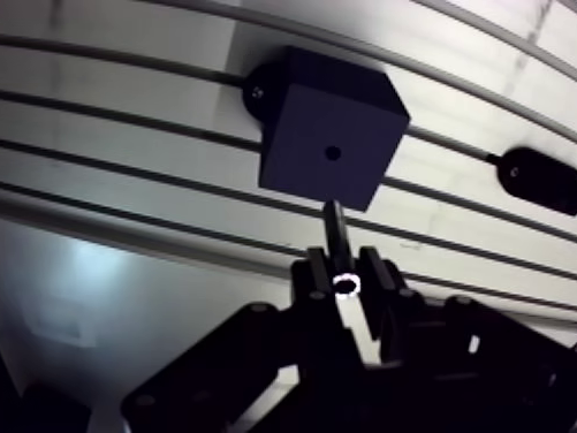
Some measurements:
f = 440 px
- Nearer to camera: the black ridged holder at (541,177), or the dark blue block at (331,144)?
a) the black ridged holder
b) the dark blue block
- b) the dark blue block
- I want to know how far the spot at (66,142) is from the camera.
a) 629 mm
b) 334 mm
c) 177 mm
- b) 334 mm
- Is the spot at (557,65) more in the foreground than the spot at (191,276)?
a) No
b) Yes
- b) Yes
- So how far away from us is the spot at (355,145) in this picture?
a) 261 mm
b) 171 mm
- a) 261 mm
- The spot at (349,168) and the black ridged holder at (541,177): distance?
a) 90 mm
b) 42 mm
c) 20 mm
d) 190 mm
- d) 190 mm
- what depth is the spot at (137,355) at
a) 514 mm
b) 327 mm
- a) 514 mm
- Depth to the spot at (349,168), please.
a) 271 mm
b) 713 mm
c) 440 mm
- a) 271 mm
